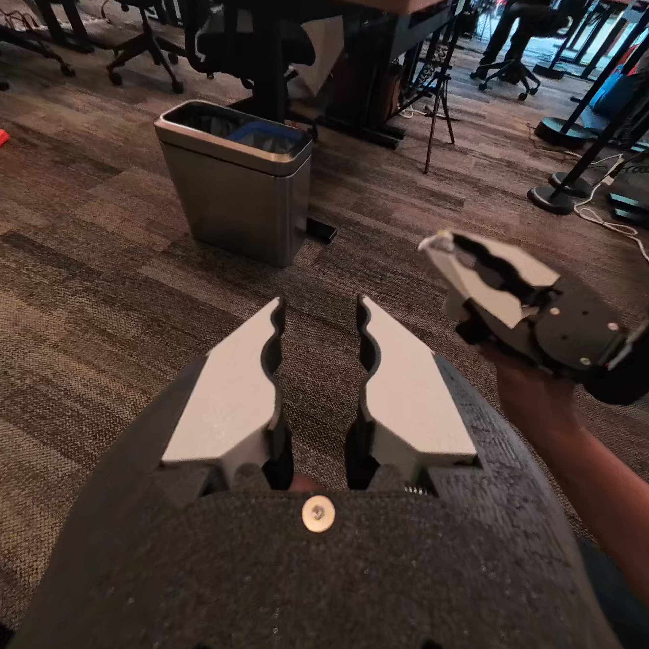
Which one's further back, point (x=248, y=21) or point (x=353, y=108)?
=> point (x=353, y=108)
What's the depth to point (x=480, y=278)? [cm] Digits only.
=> 23.5
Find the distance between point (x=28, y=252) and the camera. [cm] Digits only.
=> 92.3
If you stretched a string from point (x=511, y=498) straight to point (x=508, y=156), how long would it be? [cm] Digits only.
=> 245.2
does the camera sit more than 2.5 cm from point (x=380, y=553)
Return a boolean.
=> true
